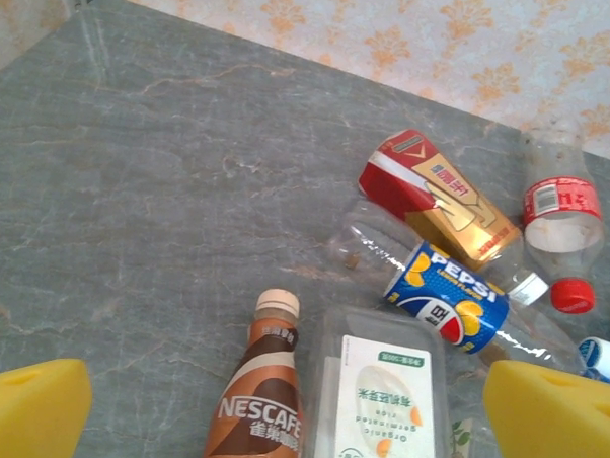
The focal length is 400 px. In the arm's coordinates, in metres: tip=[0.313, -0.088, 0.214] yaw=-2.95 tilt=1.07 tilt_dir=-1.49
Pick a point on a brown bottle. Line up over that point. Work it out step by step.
Brown bottle: at (256, 427)
Going straight down, the gripper lands at: (235, 452)
Offset right in the picture ≈ 0.011 m
Offset up in the picture ≈ 0.012 m
Picture right, in the arm's axes = (cos(yaw), sin(yaw)) = (cos(-2.95), sin(-2.95)) = (-0.982, -0.190)
Picture up, in the arm's axes = (-sin(yaw), cos(yaw)) = (0.190, -0.982)
Move = offset right × picture right + offset up × picture up = 0.011 × (-0.982, -0.190) + 0.012 × (0.190, -0.982) = (-0.009, -0.014) m
Goal = tip + move = (0.313, -0.088) + (-0.009, -0.014) = (0.304, -0.102) m
Distance to move = √((-0.009)² + (-0.014)²) = 0.017 m
Lined up already (within 0.02 m)? 0.017 < 0.02, so yes
